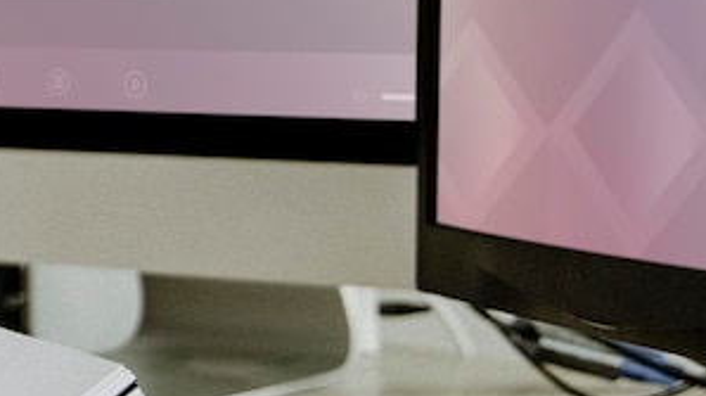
Tell me how far into the scene the monitor stand at column 204, row 335 sits, measured from the camera. Measure in cm.
approx. 168 cm
Looking at this photo, is the spot at pixel column 292, row 326 or the spot at pixel column 647, row 221 farther from where the picture was taken?
the spot at pixel column 292, row 326
At what distance from the camera does the spot at pixel column 321, row 105 appear? Measure in cm.
approx. 144 cm
